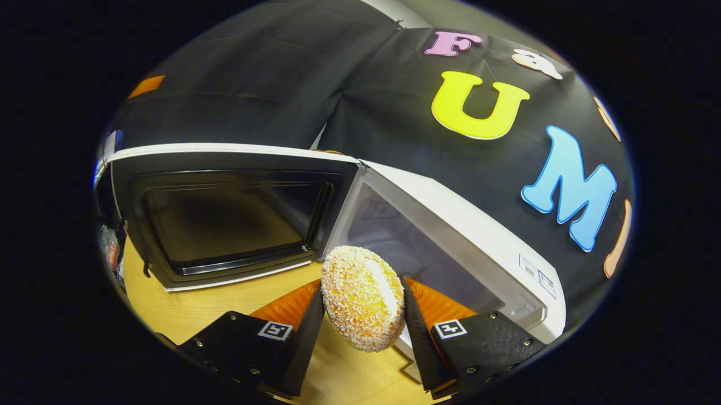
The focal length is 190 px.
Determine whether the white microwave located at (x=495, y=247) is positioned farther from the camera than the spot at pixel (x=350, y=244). nope
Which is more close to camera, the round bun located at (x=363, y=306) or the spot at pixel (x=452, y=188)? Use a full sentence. Of the round bun located at (x=363, y=306) and the spot at pixel (x=452, y=188), the lower depth value goes to the round bun located at (x=363, y=306).
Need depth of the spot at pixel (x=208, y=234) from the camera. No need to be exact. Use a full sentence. The depth of the spot at pixel (x=208, y=234) is 160 mm.
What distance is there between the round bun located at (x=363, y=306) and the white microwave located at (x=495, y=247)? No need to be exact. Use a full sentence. The distance from the round bun located at (x=363, y=306) to the white microwave located at (x=495, y=247) is 150 mm.
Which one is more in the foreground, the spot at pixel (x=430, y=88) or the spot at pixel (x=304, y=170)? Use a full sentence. Of the two, the spot at pixel (x=430, y=88) and the spot at pixel (x=304, y=170), the one nearest the camera is the spot at pixel (x=304, y=170).
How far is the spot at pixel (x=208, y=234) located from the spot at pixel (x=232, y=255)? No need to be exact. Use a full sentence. Measured point to point, the spot at pixel (x=208, y=234) and the spot at pixel (x=232, y=255) are 70 mm apart.
